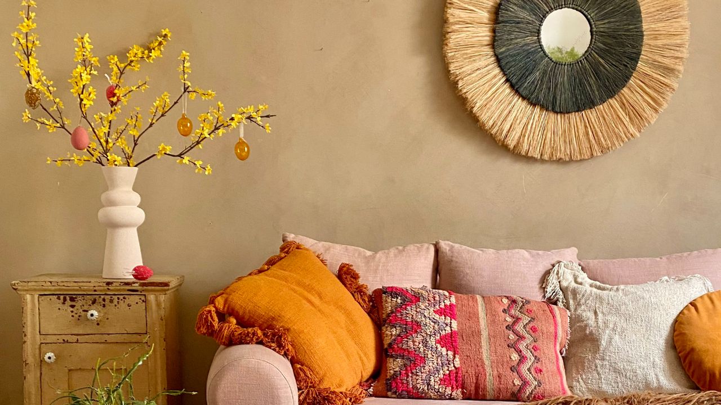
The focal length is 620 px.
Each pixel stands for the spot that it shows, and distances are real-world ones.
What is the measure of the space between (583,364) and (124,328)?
1.56 m

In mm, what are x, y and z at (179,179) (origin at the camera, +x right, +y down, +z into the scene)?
(-750, -95, 2559)

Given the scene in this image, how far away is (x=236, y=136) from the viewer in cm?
255

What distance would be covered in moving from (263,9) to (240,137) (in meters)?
0.62

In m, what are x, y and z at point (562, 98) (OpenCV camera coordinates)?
(0.81, -0.42, 2.47)

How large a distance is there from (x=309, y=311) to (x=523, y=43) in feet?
4.59

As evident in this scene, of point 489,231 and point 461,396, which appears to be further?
point 489,231

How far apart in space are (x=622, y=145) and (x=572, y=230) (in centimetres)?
40

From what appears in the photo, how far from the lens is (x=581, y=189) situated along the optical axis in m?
2.55

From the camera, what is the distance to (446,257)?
2.24m

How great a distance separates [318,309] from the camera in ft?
6.15

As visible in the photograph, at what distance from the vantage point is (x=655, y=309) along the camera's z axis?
1972 millimetres

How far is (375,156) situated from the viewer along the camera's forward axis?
2.56 m

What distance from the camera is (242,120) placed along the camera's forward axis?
2350 millimetres

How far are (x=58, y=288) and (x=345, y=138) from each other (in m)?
1.22

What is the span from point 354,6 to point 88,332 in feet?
5.31

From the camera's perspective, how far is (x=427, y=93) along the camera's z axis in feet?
8.34

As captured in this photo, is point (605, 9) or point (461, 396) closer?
point (461, 396)

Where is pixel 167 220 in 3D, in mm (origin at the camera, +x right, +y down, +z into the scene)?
(-803, 76, 2562)

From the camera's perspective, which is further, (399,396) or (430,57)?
(430,57)

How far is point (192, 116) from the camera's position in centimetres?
254
